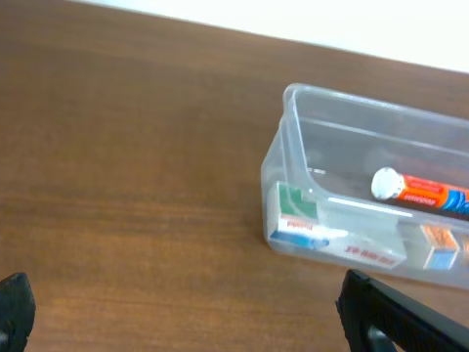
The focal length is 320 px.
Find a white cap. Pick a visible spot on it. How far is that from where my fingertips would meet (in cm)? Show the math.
Where the fingertips would meet: at (186, 288), depth: about 9.5 cm
White cap: at (387, 184), depth: about 33.9 cm
Ahead = object depth - fingertip depth = 33.9 - 9.5 = 24.4 cm
Right of the fingertips: about 21.3 cm
Down from the fingertips: about -2.5 cm
Straight-line distance = sqrt(ahead^2 + right^2 + down^2) = sqrt(24.4^2 + 21.3^2 + (-2.5)^2) = 32.5 cm
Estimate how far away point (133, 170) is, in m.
0.324
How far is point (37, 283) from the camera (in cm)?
23.9
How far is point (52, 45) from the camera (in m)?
0.435
